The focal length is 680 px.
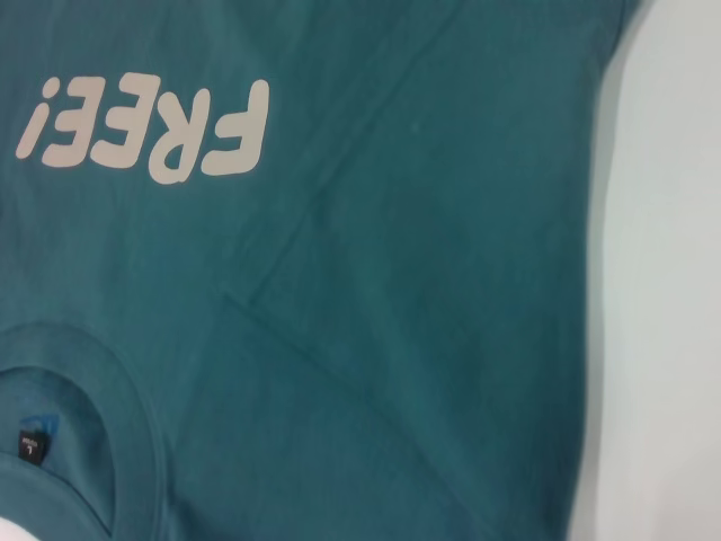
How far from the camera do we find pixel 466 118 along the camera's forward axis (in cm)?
28.4

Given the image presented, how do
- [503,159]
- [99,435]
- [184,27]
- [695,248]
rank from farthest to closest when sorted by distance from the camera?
[184,27] → [99,435] → [503,159] → [695,248]

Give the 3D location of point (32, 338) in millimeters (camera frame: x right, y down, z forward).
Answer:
(-175, 34, 361)

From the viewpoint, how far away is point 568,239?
25.3 cm

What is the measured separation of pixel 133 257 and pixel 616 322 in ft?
0.759

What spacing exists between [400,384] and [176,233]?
14.3cm

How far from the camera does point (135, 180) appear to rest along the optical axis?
0.359m

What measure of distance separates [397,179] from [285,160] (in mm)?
60

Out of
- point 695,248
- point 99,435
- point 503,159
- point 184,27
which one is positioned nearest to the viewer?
point 695,248

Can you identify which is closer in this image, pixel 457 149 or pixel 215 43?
pixel 457 149

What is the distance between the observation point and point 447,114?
0.288 metres

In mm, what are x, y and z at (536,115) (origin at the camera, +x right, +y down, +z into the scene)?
(67, -63, 271)

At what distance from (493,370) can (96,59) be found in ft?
0.979

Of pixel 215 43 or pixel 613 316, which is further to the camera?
pixel 215 43

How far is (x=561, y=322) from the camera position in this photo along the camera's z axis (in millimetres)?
247

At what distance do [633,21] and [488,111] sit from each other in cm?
6.3

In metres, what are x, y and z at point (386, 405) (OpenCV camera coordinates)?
(0.008, 0.051, 0.266)

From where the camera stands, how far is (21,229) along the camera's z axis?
388 millimetres

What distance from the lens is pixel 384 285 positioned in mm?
280

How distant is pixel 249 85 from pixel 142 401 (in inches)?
6.36

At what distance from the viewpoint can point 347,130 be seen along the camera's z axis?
0.308 metres

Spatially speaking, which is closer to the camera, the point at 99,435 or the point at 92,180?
the point at 99,435

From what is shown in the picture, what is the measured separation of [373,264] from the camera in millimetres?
285
